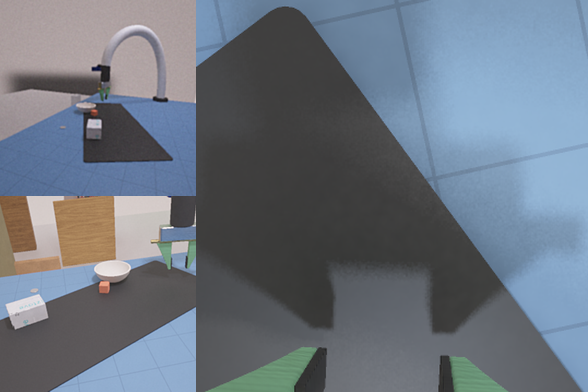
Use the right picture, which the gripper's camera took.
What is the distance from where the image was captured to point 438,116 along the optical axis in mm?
166

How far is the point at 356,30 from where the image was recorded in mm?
166

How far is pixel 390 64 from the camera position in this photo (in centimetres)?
16.6

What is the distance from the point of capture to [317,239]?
166 mm

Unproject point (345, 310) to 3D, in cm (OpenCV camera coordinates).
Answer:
(-1.5, 3.6, 16.6)

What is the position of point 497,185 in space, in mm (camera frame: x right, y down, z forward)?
(34, -3, 166)

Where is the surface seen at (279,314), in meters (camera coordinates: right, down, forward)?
(-0.036, 0.038, 0.167)

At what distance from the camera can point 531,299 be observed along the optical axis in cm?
16.7

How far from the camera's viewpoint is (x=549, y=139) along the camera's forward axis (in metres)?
0.165

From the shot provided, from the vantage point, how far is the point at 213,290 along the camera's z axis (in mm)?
167

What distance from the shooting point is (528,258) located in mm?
167

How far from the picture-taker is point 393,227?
0.542 feet
